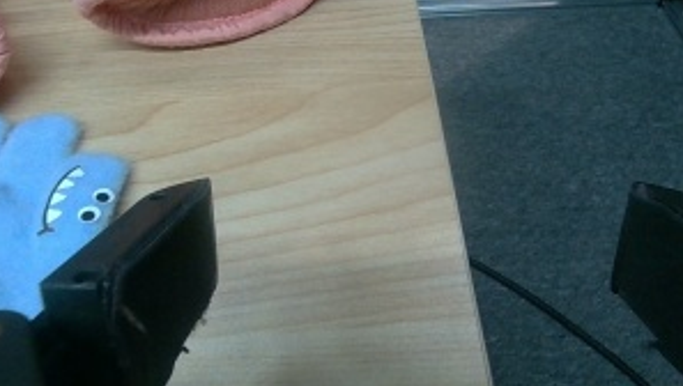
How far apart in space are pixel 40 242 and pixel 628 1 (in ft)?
4.578

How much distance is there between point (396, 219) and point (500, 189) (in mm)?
798

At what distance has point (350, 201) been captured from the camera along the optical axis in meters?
0.143

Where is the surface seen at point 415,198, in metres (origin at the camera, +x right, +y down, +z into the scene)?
(0.021, 0.002, 0.141)

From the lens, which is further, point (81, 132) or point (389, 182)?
point (81, 132)

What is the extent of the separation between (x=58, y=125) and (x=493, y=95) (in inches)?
38.27

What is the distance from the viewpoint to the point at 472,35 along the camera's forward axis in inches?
45.35

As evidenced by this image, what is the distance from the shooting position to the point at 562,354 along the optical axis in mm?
716

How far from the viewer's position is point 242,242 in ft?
0.454

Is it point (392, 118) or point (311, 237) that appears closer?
point (311, 237)

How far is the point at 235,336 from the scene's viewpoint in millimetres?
122

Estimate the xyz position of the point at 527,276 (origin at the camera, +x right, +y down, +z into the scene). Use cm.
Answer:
(29.8, 13.4, 78.5)

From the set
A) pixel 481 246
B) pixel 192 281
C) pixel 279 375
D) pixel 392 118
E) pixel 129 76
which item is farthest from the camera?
pixel 481 246

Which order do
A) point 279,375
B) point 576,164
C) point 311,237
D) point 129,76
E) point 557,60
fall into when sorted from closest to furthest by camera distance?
point 279,375 → point 311,237 → point 129,76 → point 576,164 → point 557,60

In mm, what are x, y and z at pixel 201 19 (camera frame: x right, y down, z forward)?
(-52, -65, 189)

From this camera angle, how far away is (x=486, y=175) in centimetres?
90.9

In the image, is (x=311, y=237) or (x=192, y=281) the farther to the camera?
(x=311, y=237)

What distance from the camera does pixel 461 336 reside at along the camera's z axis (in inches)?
4.58

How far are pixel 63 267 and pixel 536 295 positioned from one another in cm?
79.0

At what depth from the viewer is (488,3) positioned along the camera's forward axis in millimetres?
1211

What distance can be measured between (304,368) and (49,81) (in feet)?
0.490

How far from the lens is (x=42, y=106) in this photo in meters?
0.182

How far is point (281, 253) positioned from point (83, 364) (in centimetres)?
7.1
